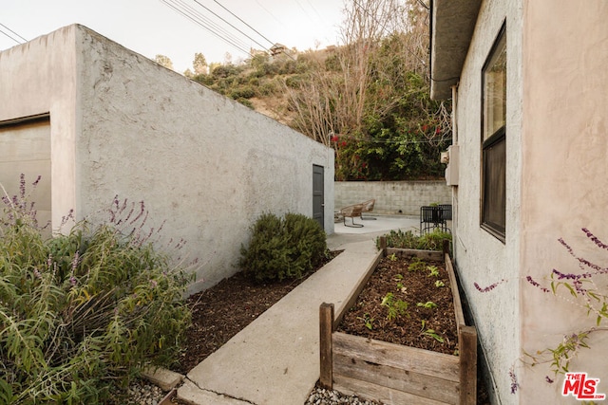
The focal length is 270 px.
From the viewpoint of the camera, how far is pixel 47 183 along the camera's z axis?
9.83 ft

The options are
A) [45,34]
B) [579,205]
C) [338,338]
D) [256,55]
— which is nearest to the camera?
[579,205]

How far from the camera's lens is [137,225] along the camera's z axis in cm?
309

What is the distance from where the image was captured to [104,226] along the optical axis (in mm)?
2557

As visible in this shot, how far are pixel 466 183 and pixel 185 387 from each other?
3691mm

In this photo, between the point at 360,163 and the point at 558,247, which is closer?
the point at 558,247

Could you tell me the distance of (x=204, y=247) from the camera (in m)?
4.07

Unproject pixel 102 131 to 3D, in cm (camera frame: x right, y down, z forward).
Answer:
(-209, -74, 275)

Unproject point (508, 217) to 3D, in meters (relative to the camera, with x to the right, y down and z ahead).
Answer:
(1.17, 0.09, 1.52)

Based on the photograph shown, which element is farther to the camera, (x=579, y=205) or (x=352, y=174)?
(x=352, y=174)

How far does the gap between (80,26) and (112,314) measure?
2.72 m

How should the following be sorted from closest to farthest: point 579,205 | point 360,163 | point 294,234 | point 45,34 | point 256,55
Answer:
point 579,205
point 45,34
point 294,234
point 360,163
point 256,55

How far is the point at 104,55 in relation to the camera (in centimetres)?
276

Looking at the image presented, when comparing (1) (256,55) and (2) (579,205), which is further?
(1) (256,55)

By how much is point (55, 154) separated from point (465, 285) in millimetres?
4792

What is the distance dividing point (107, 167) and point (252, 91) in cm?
2318

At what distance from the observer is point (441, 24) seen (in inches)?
111

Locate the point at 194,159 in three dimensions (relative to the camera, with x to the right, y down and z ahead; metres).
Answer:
(-1.57, -0.61, 3.81)

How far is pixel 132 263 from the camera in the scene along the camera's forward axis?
7.57 ft

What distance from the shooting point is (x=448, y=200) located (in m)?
12.6

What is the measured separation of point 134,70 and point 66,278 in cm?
231

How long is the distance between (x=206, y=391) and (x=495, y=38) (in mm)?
3481

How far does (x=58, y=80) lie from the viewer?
105 inches
